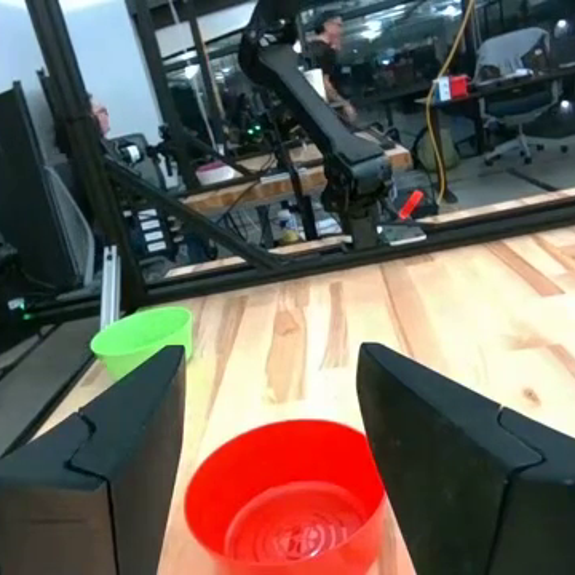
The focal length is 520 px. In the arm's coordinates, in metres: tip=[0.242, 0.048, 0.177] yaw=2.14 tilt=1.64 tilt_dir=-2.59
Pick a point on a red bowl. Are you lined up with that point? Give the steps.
Red bowl: pixel (281, 511)
Where the gripper would land, going straight down: below the image
Offset right in the image: about -0.034 m
Offset up in the image: about 0.186 m
Image right, in the arm's axes = (cos(yaw), sin(yaw)) = (cos(2.14), sin(2.14)) = (-0.539, 0.842)
Image up, in the arm's axes = (-sin(yaw), cos(yaw)) = (-0.842, -0.539)
Move = offset right * image right + offset up * image up = -0.034 * (-0.539, 0.842) + 0.186 * (-0.842, -0.539) = (-0.138, -0.129) m
New position = tip + move = (0.242, 0.048) + (-0.138, -0.129) = (0.104, -0.081) m
Length of the move = sqrt((-0.138)^2 + (-0.129)^2) = 0.189 m
Lined up (within 0.02 m)? 0.189 >= 0.02, so no
